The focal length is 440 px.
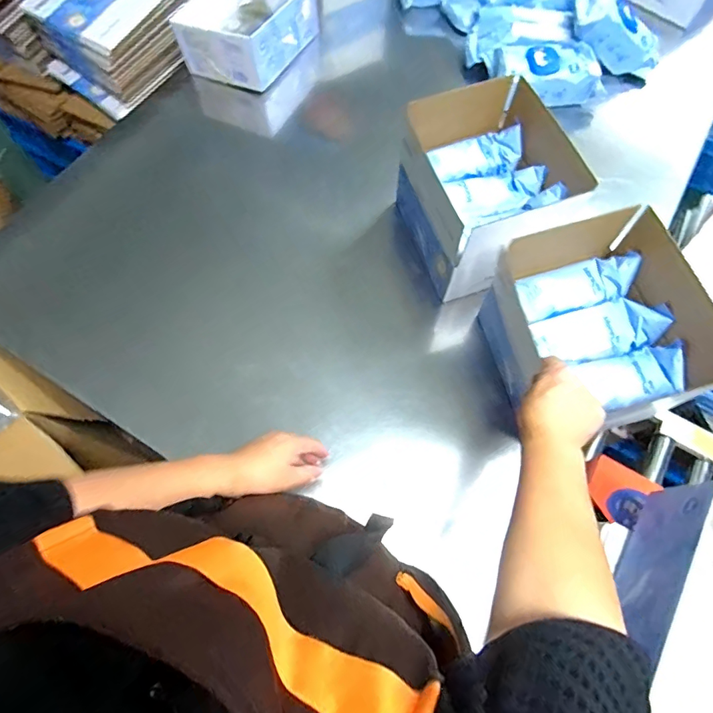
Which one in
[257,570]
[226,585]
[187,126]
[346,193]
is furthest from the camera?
[187,126]

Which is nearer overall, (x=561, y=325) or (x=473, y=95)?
(x=561, y=325)

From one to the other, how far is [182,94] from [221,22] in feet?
0.60

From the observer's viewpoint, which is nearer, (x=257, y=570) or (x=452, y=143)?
(x=257, y=570)

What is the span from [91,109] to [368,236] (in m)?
0.84

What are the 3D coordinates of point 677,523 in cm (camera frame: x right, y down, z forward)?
(33.9, 17.6, 46.5)

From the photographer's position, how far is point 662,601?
1.366 feet

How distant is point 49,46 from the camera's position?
1064 millimetres

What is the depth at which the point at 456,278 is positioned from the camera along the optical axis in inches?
28.68

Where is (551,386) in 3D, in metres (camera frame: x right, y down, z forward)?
(0.209, 0.033, 0.473)

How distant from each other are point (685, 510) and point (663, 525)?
0.093 feet

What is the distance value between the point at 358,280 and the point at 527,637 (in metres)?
0.62

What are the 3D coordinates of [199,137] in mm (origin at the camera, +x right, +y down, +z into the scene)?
(-396, -555, 1116)

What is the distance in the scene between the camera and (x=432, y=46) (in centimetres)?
146.0

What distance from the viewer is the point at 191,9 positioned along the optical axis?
3.259ft

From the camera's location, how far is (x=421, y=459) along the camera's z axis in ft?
2.27

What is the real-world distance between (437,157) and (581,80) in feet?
1.41

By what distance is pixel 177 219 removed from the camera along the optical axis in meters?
1.02

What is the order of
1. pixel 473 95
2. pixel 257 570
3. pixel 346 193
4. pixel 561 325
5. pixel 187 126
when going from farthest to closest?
pixel 187 126, pixel 346 193, pixel 473 95, pixel 561 325, pixel 257 570

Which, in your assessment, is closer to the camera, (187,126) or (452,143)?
(452,143)

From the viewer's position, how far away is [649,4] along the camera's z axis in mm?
1084

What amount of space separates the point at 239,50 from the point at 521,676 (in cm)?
108.0

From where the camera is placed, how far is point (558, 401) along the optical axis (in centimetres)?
45.9
